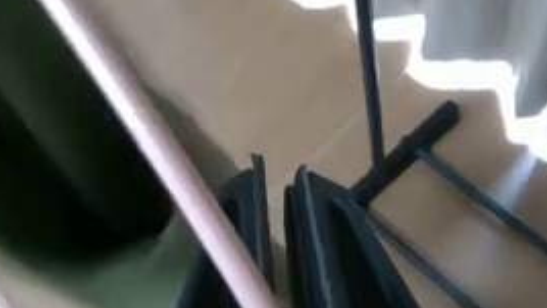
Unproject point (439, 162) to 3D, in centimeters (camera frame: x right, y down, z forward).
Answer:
(28.3, 1.7, 115.4)

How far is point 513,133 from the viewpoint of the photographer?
116.1 centimetres

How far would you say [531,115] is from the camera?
3.813 feet

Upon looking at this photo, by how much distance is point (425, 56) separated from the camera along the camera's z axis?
4.078ft

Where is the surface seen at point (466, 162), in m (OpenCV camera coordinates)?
(0.329, 0.017, 1.158)

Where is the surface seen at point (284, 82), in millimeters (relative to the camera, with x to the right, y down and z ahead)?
(21, -138, 1329)

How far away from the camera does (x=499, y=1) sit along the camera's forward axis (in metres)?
1.033

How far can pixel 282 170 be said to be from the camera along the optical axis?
4.086 feet

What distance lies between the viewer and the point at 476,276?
1059 millimetres

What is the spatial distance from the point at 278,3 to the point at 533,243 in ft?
2.336

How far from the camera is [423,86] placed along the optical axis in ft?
4.104

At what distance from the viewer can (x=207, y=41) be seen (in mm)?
1431

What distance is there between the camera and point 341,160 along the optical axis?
121.6 cm
